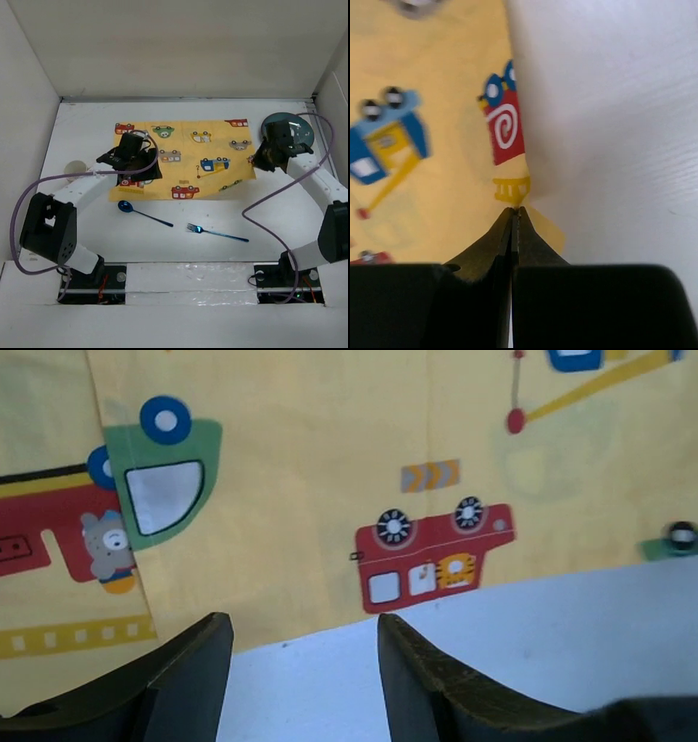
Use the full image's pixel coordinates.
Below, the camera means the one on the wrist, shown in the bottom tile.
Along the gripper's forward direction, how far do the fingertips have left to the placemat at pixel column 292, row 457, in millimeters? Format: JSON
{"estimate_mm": 90}

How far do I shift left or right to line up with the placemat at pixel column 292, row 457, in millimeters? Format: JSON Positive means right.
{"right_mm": -6}

